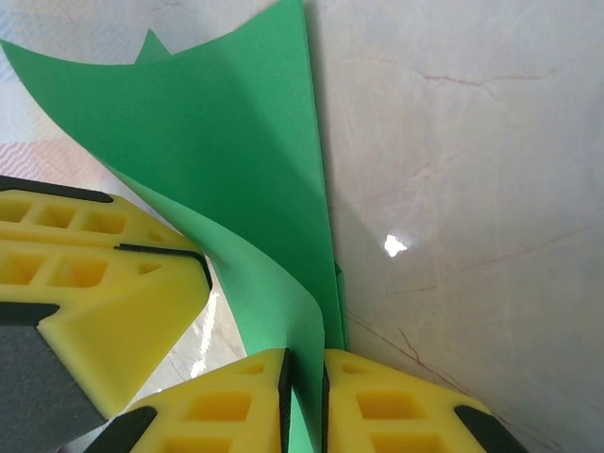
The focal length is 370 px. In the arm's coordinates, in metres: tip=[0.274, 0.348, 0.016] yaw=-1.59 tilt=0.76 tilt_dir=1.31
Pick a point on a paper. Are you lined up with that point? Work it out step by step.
Paper: at (206, 127)
Where the gripper would land if lowered vertically: (303, 367)
Error right in the image ≈ -0.034 m
Error up in the image ≈ 0.057 m
Image right, in the arm's axes = (cos(yaw), sin(yaw)) = (cos(-1.59), sin(-1.59)) = (-0.019, -1.000)
Image up, in the arm's axes = (-sin(yaw), cos(yaw)) = (1.000, -0.019)
Move = error right × image right + error up × image up = -0.034 × (-0.019, -1.000) + 0.057 × (1.000, -0.019) = (0.058, 0.033) m
Goal = tip + move = (0.274, 0.348) + (0.058, 0.033) = (0.332, 0.381) m
Distance to move = √(0.058² + 0.033²) = 0.067 m
Lined up (within 0.02 m)? 0.067 ≥ 0.02, so no
